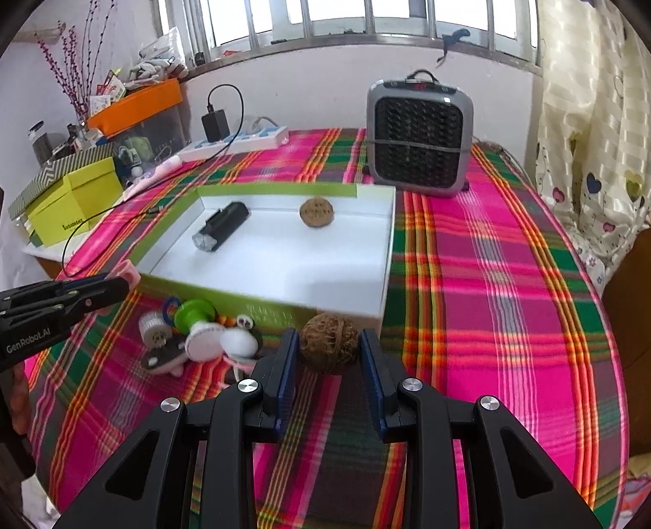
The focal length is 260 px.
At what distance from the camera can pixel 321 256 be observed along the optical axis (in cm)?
22.5

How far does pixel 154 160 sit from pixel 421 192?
626mm

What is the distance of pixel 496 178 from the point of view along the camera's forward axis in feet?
1.03

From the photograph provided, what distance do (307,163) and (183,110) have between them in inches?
20.20

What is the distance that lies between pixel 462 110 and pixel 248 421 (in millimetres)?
284

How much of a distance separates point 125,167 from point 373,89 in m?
0.67

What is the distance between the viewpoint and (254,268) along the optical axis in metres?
0.22

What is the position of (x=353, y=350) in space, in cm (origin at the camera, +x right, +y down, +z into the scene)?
(1.2, 3.7, 10.9)

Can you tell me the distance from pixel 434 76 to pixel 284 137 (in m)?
0.36

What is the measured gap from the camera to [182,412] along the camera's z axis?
0.200 ft

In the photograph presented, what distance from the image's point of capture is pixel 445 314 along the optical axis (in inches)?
6.75

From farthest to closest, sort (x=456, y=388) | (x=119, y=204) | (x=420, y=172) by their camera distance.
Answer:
(x=119, y=204)
(x=420, y=172)
(x=456, y=388)

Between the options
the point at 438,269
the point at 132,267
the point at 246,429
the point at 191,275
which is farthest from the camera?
the point at 191,275

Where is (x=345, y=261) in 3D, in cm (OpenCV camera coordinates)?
(1.6, -0.2, 21.8)

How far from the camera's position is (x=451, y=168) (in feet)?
0.78

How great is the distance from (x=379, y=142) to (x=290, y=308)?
20.3 centimetres

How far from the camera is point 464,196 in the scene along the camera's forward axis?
28.2cm

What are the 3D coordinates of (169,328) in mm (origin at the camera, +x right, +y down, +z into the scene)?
(-120, 49, 171)

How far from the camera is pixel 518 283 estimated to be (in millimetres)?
181

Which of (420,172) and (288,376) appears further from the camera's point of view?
(420,172)

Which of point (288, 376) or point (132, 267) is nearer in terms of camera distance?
point (288, 376)

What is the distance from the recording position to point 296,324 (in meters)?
0.16
